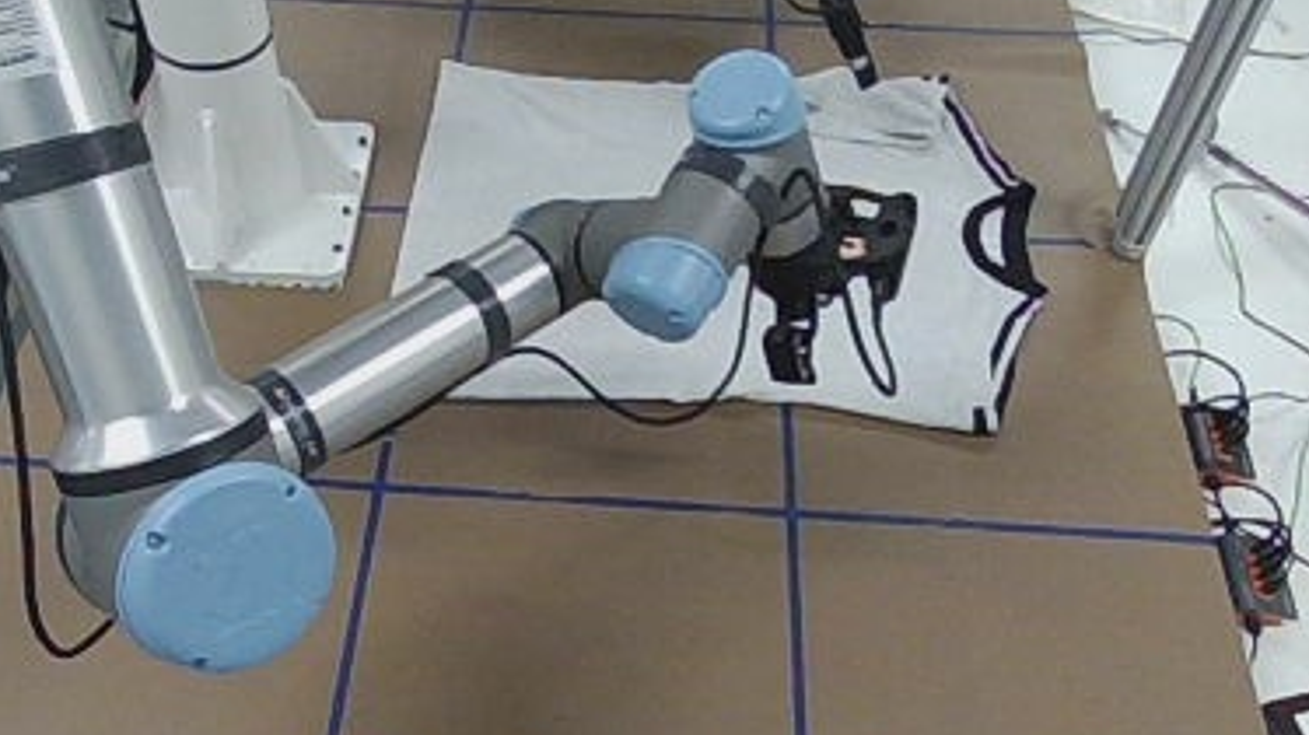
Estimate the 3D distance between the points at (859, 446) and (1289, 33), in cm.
114.5
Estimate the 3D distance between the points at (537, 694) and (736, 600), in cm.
20.7
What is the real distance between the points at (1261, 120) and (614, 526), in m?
1.183
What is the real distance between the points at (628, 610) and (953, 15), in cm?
103.7
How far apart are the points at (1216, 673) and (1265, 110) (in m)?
1.018
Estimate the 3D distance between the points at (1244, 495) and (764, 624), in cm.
59.7
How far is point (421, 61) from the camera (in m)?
1.648
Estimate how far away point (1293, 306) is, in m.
1.550
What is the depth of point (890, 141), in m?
1.584
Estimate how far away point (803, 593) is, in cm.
118.9
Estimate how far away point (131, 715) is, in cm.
111.5
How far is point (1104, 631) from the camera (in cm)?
116.3
